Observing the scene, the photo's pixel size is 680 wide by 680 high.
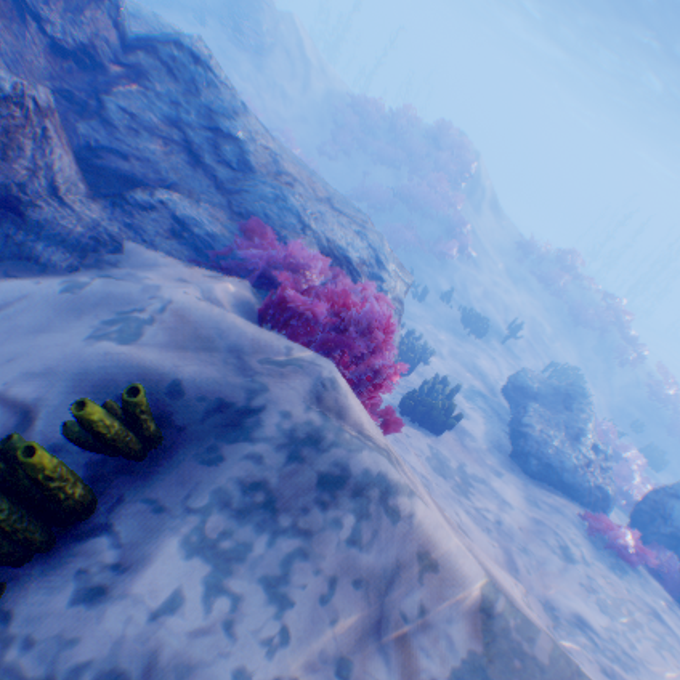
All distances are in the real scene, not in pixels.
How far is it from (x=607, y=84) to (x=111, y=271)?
151 ft

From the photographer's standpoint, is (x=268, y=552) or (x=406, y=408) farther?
(x=406, y=408)

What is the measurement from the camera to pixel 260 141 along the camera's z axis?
319 inches

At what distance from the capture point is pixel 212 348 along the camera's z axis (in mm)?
3892

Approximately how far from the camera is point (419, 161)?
76.9 ft

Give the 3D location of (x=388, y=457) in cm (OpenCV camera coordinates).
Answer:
(35, 83, 347)

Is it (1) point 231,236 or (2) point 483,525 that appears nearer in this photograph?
(1) point 231,236

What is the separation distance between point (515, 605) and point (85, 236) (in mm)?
5300

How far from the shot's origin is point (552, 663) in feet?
10.3

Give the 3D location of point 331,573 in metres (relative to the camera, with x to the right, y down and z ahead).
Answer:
(-0.05, 1.35, 2.84)

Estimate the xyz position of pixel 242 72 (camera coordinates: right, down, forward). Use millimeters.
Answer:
(-3576, -10187, 21880)

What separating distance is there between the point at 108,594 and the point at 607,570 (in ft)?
25.8

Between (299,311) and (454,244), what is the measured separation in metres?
17.0

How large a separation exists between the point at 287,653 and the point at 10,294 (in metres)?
3.71

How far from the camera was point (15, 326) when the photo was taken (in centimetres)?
423

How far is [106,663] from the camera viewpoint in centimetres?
249

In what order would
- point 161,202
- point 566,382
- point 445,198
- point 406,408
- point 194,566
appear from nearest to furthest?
point 194,566, point 161,202, point 406,408, point 566,382, point 445,198

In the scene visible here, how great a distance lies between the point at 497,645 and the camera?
301cm

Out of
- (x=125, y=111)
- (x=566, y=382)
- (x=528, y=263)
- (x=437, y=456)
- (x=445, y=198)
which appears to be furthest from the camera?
(x=528, y=263)

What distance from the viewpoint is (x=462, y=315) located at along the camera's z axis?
58.9 feet

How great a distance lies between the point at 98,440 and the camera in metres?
2.80

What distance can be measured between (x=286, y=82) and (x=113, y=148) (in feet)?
57.9

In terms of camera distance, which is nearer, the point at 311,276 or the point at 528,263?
the point at 311,276
